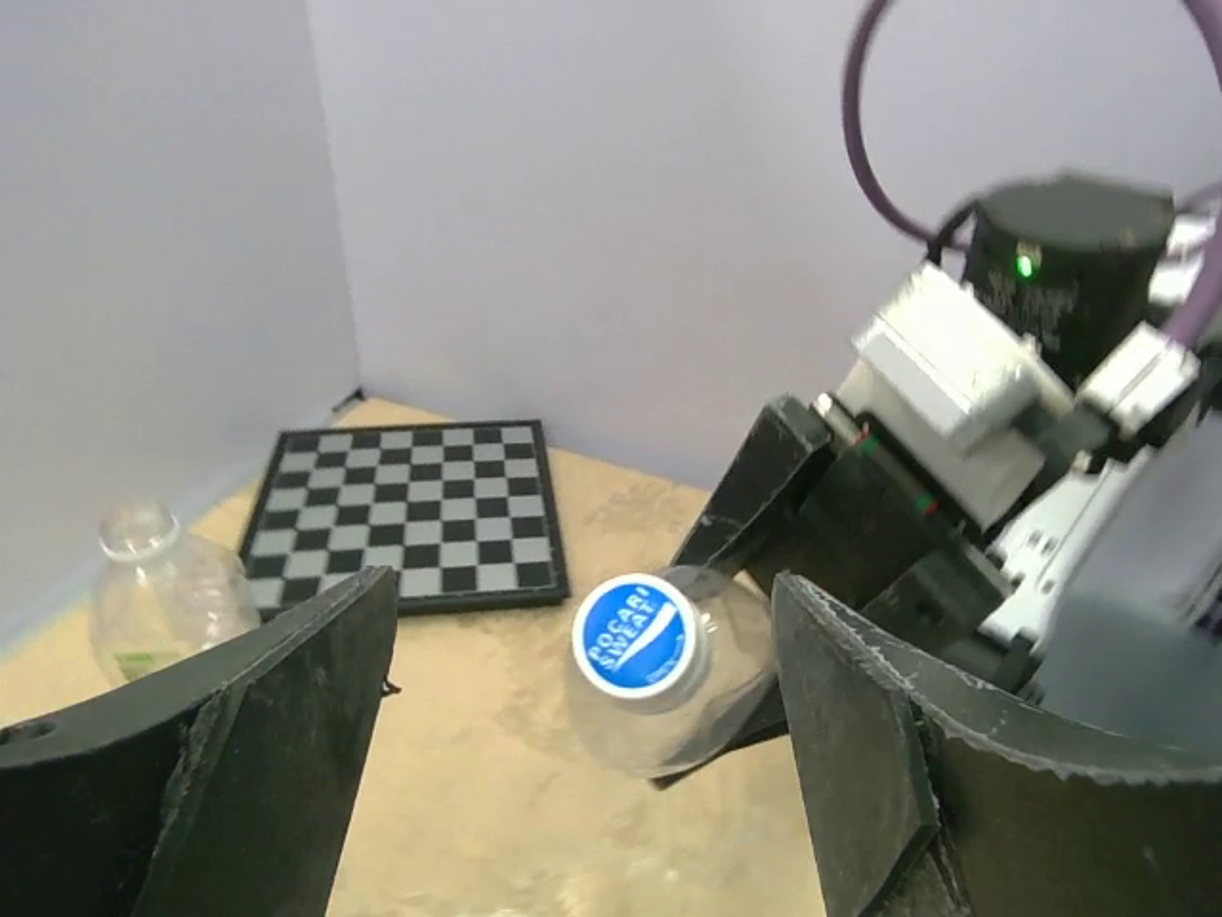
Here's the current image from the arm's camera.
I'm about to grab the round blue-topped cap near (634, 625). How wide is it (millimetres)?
Approx. 28 millimetres

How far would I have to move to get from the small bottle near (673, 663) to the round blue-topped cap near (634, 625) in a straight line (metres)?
Approx. 0.012 metres

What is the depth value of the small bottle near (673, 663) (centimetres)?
Approx. 16.6 centimetres

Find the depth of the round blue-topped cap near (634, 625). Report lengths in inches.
Approx. 6.7 inches

